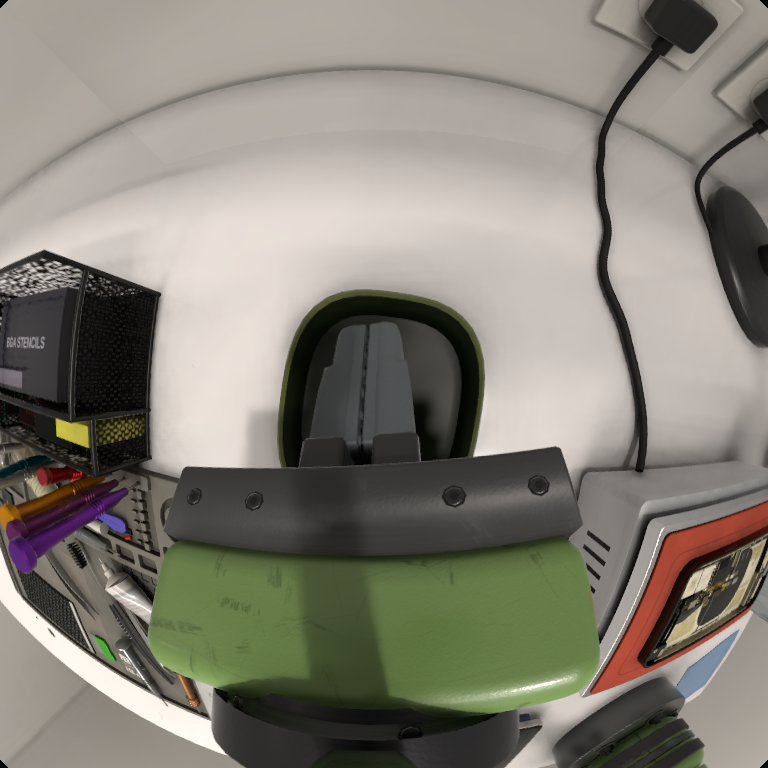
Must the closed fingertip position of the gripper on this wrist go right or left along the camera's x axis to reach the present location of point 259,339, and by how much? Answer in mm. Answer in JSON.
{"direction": "left", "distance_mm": 66}

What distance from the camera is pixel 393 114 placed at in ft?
0.55

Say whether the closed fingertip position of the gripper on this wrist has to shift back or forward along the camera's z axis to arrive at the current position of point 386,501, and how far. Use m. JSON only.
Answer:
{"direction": "back", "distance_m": 0.069}

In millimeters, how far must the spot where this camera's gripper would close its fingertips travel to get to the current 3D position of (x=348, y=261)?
71

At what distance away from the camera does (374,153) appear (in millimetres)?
168

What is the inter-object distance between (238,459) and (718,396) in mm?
359

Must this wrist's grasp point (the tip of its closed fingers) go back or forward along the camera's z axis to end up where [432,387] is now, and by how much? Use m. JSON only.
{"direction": "forward", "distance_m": 0.035}

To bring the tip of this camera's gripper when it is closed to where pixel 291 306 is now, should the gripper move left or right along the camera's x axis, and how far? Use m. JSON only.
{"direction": "left", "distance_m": 0.048}

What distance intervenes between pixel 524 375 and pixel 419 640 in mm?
152

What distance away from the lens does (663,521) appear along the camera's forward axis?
9.6cm

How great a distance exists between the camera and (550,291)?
166 mm

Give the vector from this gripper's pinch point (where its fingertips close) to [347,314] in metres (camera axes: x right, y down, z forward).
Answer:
(-0.015, -0.026, 0.031)

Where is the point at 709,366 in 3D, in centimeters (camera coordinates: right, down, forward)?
(25.7, -1.4, 16.3)

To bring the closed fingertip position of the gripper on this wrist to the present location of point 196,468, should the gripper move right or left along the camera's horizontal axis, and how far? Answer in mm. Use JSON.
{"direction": "left", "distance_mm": 46}

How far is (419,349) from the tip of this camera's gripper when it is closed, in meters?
0.04

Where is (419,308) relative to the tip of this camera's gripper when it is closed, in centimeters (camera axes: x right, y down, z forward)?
(2.0, -2.7, 2.0)

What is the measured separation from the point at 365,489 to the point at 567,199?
0.21m

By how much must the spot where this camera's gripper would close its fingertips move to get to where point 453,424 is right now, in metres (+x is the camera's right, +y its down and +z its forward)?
(0.039, 0.030, 0.034)

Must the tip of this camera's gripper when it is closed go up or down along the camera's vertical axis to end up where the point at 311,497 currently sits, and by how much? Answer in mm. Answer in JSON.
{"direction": "down", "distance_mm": 33}

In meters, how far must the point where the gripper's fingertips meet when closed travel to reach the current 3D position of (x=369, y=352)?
0.03
